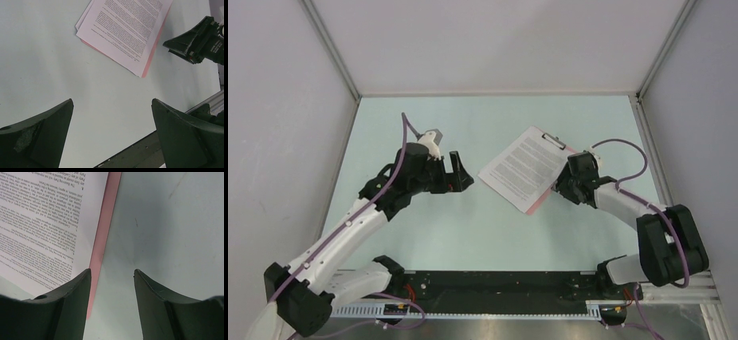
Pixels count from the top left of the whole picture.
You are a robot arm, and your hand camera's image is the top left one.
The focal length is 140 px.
Would you say the sheets at [129, 28] is less than 0.2 m from the gripper's fingertips?
Answer:
No
